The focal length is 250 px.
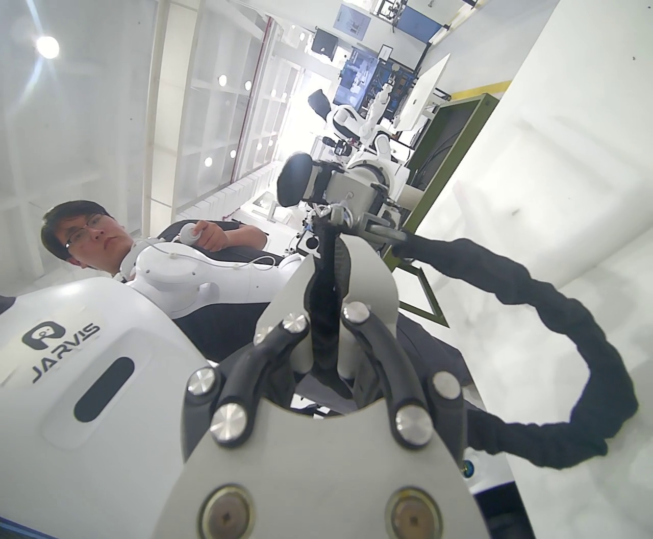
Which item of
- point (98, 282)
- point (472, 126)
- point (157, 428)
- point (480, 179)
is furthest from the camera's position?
point (472, 126)

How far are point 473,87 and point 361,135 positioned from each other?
1.517m

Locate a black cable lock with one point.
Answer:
[561, 316]

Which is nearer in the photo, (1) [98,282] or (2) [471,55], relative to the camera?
(1) [98,282]

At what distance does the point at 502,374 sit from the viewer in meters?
0.271

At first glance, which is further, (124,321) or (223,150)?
(223,150)

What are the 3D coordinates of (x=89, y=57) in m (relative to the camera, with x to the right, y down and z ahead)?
(-2.863, -2.458, 2.596)

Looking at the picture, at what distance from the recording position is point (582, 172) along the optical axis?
9.44 inches

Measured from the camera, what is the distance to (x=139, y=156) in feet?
12.884

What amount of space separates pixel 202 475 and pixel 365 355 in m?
0.053

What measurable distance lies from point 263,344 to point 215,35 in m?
5.880

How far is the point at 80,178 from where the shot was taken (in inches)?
127.02

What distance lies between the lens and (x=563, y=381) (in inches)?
8.24

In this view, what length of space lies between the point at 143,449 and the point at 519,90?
0.770 meters

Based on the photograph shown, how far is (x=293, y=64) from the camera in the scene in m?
5.453

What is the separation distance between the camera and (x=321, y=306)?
12.5 cm

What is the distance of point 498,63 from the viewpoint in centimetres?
217.2

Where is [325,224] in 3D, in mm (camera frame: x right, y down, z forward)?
(0, -18, 127)
